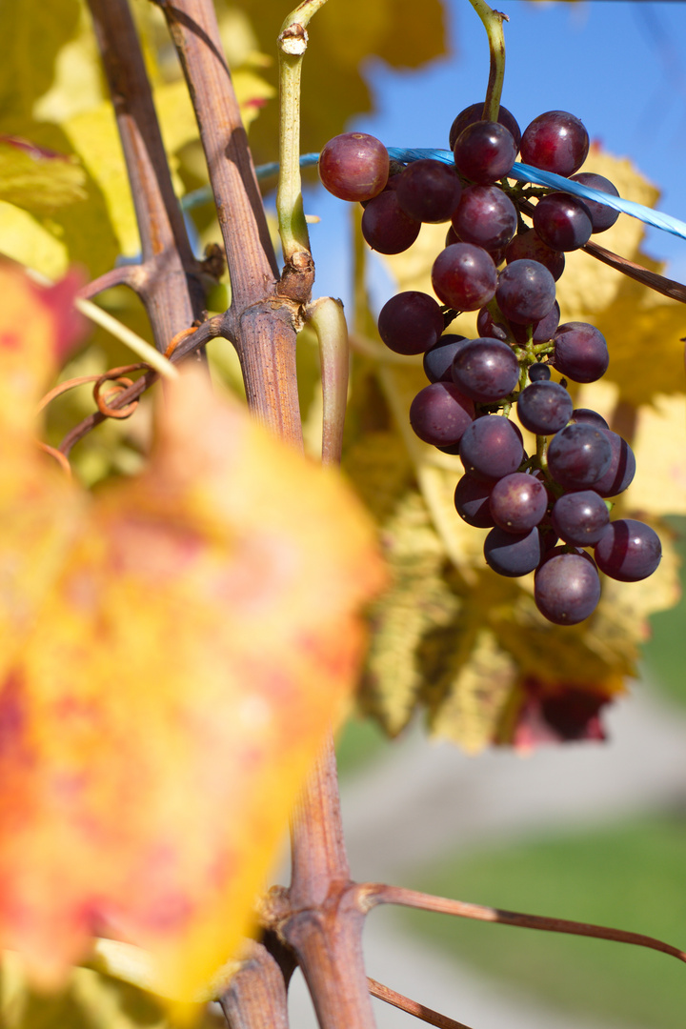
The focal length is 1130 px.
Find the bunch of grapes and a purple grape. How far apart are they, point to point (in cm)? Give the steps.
Bunch of grapes: at (508, 347), depth ≈ 26.5 cm
Purple grape: at (555, 143), depth ≈ 27.4 cm
Difference across the image ≈ 5.2 cm
Depth difference = 27.4 - 26.5 = 0.9 cm
Distance = sqrt(difference across the image^2 + depth difference^2) = sqrt(5.2^2 + 0.9^2) = 5.3 cm
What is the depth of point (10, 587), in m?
0.20
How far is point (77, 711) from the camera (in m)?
0.19
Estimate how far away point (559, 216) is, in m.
0.27
